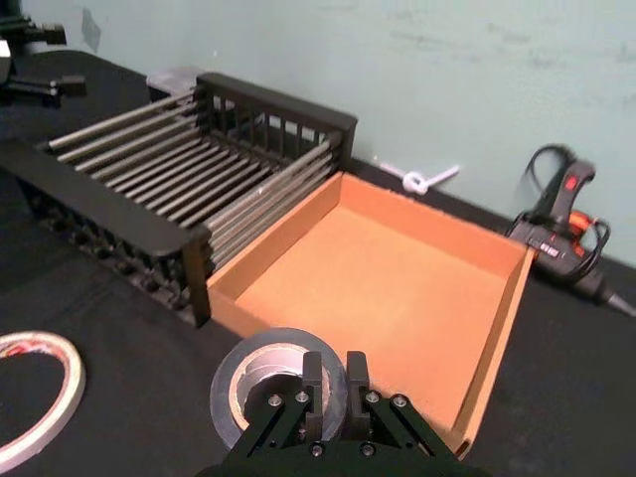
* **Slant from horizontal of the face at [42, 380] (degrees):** 0°
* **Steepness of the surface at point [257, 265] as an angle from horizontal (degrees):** 89°
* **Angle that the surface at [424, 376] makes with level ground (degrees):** 1°
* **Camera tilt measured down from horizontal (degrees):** 40°
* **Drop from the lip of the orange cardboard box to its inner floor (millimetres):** 38mm
